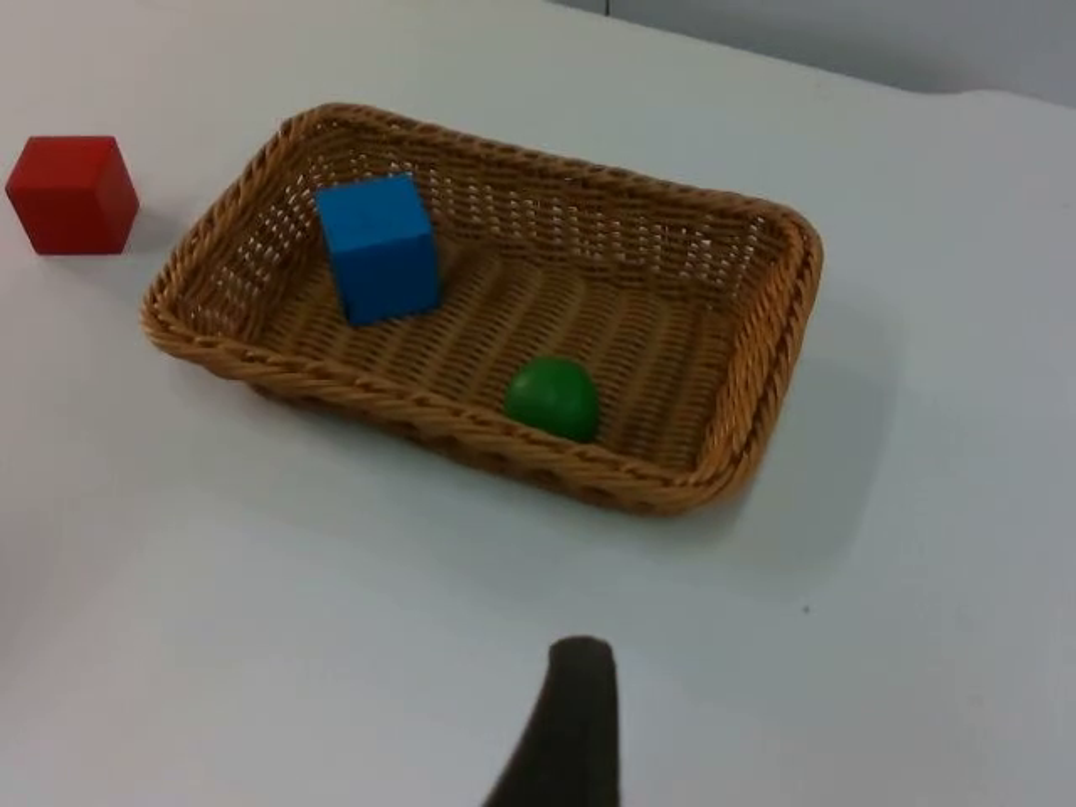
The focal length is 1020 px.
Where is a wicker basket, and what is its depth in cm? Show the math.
Location: (740, 395)
Edges: (202, 215), (789, 383)
Apparent size = √((789 - 202)² + (383 - 215)²) = 611 px
Actual size ≈ 29.9 cm
Depth = focal length × actual size / apparent size = 1020 × 29.9 / 611 = 49.9 cm
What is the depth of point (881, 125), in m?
0.674
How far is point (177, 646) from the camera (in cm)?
42.8
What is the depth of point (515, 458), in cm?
42.4
